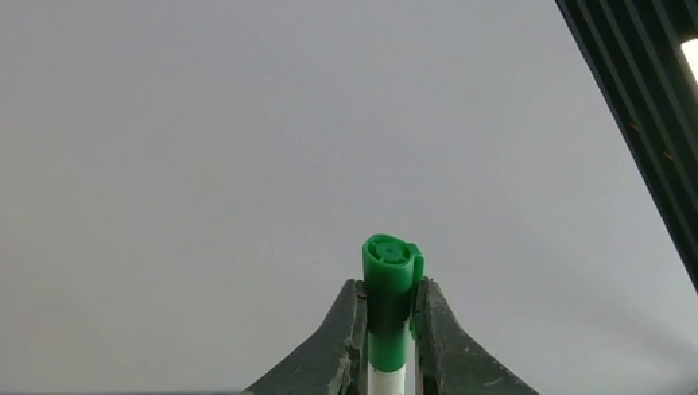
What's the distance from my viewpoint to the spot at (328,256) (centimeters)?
77.6cm.
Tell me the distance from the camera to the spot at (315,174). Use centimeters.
77.4cm.
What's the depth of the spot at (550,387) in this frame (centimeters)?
80.4cm.
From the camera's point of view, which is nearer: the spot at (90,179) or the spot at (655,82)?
The spot at (90,179).
